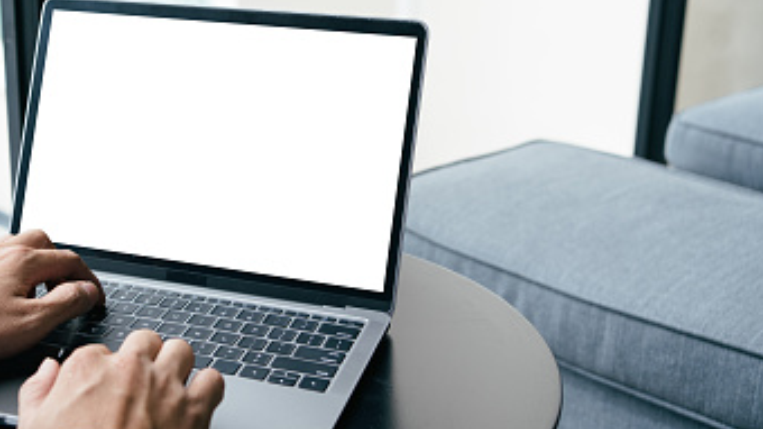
Could you tell me how far apart the laptop keyboard @ (221, 333) and the laptop @ (223, 205) really are? In cm, please. Number only.
11.4
please estimate depth for the laptop screen bezel
In cm, please. Number only.
112.9
What is the distance between the camera and the laptop keyboard? In cm, please. Number only.
105.4
Find the distance between the laptop and the camera. In cm, please. Number only.
112.9
Which lies at the greater depth: the point at (270, 79) or the point at (131, 376)?
point at (270, 79)
